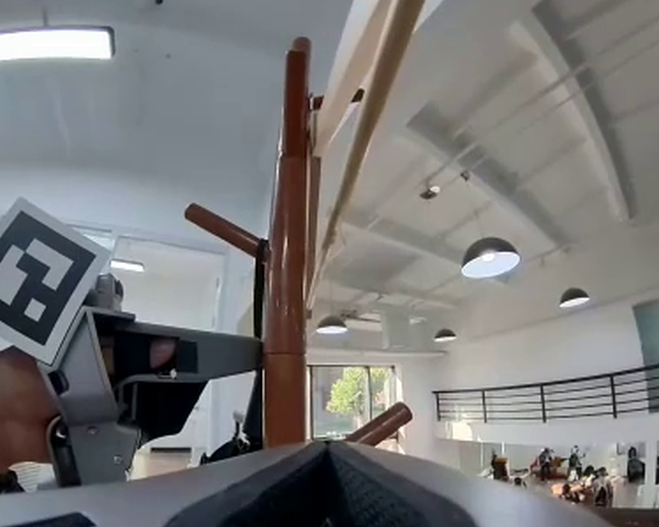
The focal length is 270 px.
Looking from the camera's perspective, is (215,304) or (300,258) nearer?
(300,258)

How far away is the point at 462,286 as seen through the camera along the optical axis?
537.0cm

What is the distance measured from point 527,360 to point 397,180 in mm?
4400

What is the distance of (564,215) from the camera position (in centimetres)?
354.1

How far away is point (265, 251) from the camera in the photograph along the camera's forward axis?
0.22 m

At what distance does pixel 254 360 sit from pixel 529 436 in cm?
625.8

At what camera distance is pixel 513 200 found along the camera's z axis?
11.052 feet

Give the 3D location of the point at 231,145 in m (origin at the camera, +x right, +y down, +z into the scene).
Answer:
(-1.040, -1.301, 2.747)

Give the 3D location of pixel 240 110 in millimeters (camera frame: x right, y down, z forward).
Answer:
(-844, -1509, 2412)

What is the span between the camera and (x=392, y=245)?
166.18 inches

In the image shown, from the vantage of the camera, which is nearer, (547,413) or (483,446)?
(547,413)

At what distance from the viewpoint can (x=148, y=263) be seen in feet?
11.01

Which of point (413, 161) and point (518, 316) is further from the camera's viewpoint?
point (518, 316)

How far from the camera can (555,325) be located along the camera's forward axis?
160.65 inches

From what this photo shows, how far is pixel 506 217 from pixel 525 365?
10.045ft

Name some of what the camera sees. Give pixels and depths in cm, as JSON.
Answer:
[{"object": "pole", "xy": [289, 251], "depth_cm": 21.4}]

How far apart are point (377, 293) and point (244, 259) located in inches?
139.31

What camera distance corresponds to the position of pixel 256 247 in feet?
0.72
